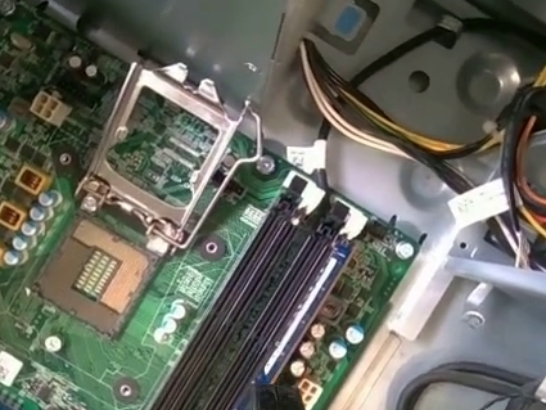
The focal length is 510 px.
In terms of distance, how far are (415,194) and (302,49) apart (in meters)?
0.09

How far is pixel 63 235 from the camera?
0.712 feet

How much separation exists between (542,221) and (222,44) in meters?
0.15

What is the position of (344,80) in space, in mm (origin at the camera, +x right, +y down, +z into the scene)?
(30, -52, 221)

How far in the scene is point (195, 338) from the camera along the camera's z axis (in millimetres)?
216

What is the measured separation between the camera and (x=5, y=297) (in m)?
0.22

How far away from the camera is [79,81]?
220mm

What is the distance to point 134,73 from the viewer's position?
19.8 centimetres

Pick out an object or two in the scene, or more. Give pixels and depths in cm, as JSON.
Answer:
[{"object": "open processor socket", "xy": [170, 148], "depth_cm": 22.3}, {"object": "ram", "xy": [302, 303], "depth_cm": 21.0}]

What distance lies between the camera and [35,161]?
8.58 inches

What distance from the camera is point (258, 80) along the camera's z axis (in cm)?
16.7

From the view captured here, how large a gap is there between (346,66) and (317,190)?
0.219 ft

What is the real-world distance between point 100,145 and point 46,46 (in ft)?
0.18

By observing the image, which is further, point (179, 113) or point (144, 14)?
point (179, 113)

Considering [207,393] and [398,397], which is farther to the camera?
[398,397]

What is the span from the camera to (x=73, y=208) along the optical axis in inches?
8.60

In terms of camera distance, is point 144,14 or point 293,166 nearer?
point 144,14

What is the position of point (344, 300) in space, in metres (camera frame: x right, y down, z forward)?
(0.032, 0.043, 0.228)
